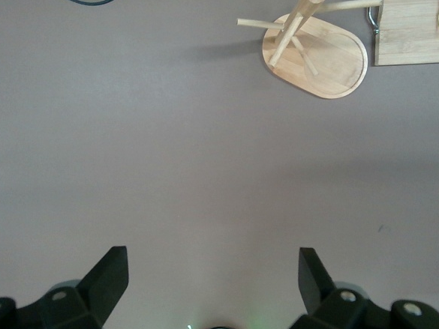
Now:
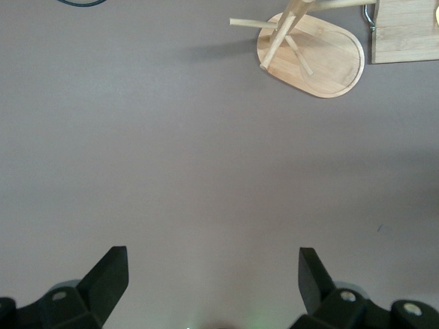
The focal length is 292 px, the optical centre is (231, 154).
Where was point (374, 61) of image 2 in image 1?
[377, 63]
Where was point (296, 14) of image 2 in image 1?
[303, 15]
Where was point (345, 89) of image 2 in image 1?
[348, 90]
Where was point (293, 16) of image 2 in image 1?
[300, 17]
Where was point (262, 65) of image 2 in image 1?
[270, 64]
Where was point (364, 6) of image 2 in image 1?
[368, 9]
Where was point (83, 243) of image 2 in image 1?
[87, 239]
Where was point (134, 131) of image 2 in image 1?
[140, 129]
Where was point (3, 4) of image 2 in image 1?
[13, 1]
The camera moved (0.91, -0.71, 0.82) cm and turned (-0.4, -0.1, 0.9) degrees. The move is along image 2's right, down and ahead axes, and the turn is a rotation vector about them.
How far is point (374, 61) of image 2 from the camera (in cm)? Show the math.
Match in image 1: (377, 63)
Lens distortion: small
With the camera's turn undone = (377, 63) rotated by (0.4, 0.1, -0.9) degrees = (376, 58)
Disparity in y = 58 − 61 = -3 px, too small to triangulate
Depth by eye ≈ 56.9 cm
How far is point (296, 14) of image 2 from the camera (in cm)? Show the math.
Match in image 1: (303, 15)
Lens distortion: small
With the camera's turn undone = (303, 15) rotated by (0.4, 0.1, -0.9) degrees = (302, 11)
Disparity in x = 302 − 296 = 6 px, too small to triangulate
Depth by eye ≈ 34.4 cm
